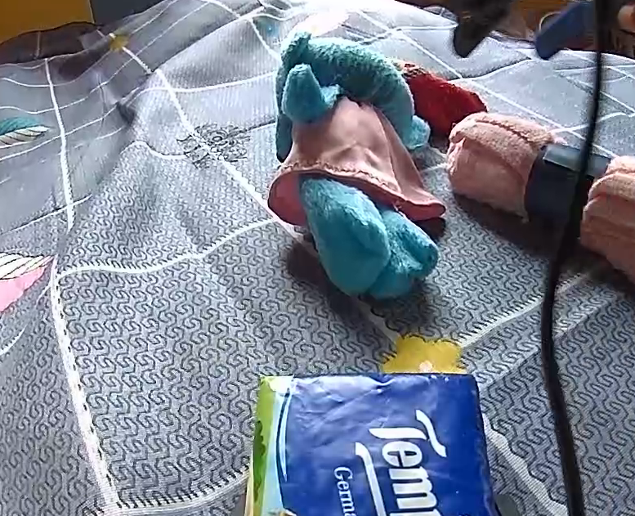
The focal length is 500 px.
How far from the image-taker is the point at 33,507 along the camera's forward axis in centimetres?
11.5

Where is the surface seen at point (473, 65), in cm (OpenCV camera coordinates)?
(12.8, -17.2, 40.0)

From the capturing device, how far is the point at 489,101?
0.346 m

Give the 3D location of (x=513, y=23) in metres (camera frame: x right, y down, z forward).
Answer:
(0.386, -0.518, 0.926)

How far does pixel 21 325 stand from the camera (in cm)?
18.7

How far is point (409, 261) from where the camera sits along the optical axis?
17.0 cm

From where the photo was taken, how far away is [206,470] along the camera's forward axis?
4.94 inches

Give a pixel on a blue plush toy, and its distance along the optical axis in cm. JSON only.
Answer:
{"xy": [352, 162], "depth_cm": 19.4}

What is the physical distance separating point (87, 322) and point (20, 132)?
387mm

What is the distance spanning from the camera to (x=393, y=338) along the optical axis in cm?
16.3

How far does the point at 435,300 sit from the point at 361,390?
0.255 ft

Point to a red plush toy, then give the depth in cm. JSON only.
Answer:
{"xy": [442, 100], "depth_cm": 28.9}

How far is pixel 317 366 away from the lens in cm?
15.5

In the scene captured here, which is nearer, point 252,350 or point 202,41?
point 252,350

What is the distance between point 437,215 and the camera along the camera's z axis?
217 millimetres

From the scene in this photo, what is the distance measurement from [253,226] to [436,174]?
0.099 m

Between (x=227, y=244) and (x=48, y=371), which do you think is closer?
(x=48, y=371)

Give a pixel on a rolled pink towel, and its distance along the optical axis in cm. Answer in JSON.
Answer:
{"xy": [600, 195], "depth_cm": 17.8}

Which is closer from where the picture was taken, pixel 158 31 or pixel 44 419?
pixel 44 419

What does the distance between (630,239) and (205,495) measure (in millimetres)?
174
